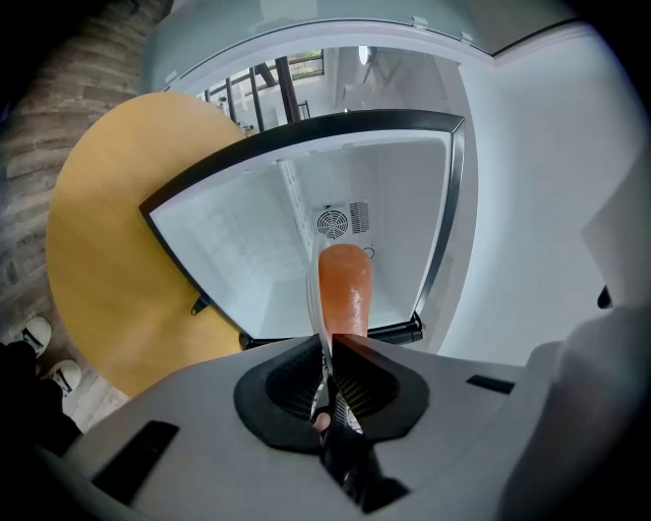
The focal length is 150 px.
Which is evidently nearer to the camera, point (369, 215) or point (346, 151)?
point (346, 151)

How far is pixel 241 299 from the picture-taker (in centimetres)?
34.5

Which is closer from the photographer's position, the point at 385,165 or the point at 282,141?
the point at 282,141

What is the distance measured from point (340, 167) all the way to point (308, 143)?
8.52 inches

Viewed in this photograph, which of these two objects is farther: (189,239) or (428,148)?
(189,239)

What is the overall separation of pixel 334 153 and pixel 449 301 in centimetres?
177.4

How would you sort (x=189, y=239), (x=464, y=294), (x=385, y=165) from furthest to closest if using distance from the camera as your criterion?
(x=464, y=294) > (x=385, y=165) > (x=189, y=239)

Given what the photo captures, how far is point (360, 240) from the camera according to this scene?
1.445 ft

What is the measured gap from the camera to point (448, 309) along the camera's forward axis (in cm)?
135.8

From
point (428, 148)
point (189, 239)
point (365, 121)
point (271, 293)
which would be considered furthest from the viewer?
point (271, 293)

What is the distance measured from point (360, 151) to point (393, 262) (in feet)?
0.894

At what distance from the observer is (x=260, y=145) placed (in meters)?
0.125

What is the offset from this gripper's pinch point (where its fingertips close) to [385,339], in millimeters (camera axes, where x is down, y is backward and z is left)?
(139, -222, -131)

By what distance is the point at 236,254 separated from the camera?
359mm

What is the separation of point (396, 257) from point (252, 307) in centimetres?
39.1

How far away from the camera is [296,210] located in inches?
8.35

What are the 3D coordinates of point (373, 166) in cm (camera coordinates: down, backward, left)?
(-21.5, -31.5, -10.8)

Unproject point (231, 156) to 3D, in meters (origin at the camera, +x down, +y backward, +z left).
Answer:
(-0.108, -0.128, 0.100)

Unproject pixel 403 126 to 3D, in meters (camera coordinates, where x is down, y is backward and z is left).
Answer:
(-0.134, -0.117, -0.077)

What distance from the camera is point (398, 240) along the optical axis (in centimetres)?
31.9

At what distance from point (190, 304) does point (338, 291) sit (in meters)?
0.320

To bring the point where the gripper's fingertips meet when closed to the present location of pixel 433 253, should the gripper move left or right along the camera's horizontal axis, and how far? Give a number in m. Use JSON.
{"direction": "right", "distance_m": 0.163}

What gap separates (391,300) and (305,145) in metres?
0.387

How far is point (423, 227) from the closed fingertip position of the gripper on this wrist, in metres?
0.206

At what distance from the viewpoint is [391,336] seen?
33.2 centimetres

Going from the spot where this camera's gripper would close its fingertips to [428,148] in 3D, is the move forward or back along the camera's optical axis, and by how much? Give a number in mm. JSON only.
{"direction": "forward", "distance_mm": 33}

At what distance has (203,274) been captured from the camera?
24.7cm
